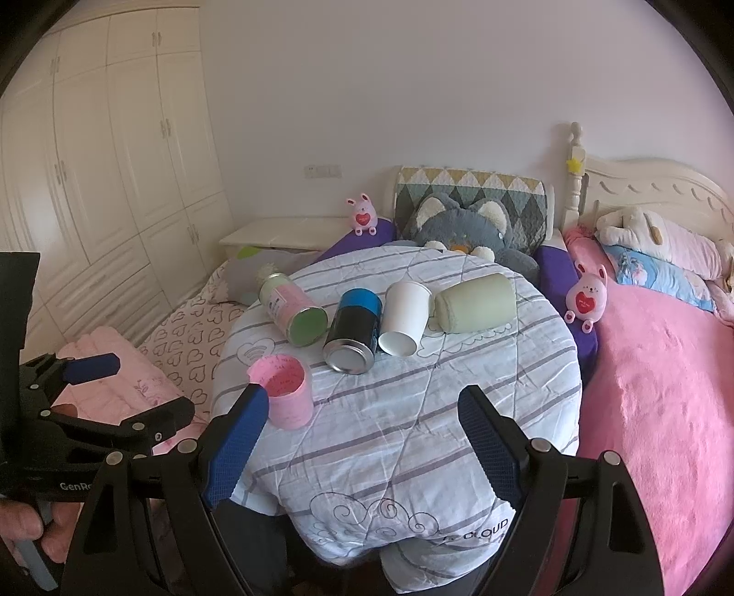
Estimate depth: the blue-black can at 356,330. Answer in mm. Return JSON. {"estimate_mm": 345}
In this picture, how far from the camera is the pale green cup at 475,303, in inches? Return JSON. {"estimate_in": 14.4}
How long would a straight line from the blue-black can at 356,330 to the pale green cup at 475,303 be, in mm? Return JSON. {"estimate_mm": 167}
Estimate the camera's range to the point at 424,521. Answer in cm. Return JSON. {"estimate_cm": 20.6}
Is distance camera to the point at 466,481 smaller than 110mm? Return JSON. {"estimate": false}
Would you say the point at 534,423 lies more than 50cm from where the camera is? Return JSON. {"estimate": false}
